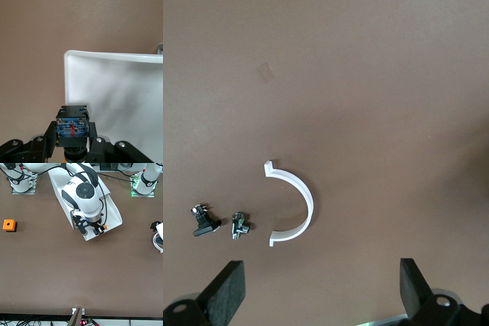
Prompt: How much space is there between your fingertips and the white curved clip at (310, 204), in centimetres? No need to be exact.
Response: 38 cm

